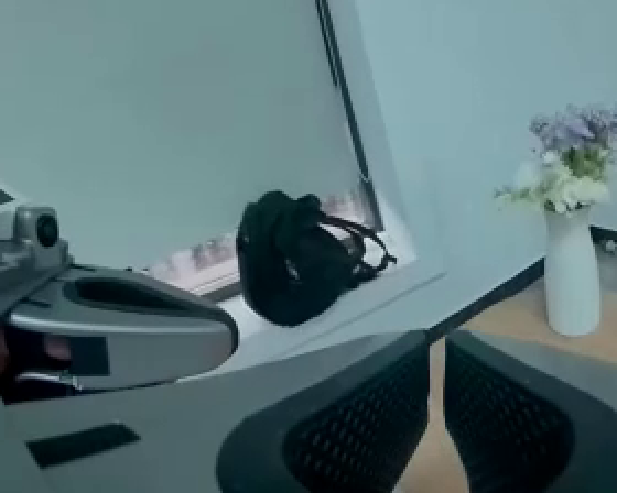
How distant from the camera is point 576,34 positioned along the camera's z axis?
89.2 cm

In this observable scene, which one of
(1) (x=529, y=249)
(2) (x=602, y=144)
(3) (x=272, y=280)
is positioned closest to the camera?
(2) (x=602, y=144)

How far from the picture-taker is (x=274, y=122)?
1.079m

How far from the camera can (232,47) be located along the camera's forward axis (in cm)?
97.6

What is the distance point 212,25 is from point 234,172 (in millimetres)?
468

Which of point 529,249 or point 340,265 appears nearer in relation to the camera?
point 340,265

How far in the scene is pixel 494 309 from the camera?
0.596 metres

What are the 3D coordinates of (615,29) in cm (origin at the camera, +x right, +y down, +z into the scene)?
(112.9, -82.1, 72.2)

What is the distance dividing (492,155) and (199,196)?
0.990 meters

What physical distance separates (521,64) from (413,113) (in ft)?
1.694

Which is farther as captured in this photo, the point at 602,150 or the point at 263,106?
the point at 263,106

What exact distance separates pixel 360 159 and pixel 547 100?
2.607 feet

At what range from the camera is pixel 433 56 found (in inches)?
33.55

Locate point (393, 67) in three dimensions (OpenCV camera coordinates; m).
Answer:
(0.216, -0.511, 0.845)

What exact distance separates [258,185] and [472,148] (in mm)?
724

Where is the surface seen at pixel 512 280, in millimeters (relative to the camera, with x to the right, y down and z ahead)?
(796, 171, 1185)

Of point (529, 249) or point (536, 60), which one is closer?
point (536, 60)

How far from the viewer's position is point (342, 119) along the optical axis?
1.123m

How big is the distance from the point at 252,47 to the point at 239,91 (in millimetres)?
148

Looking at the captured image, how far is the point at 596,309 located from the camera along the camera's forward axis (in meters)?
0.408

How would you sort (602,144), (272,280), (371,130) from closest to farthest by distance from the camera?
(602,144) → (272,280) → (371,130)

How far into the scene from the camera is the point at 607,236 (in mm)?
1126

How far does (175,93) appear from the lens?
989 mm
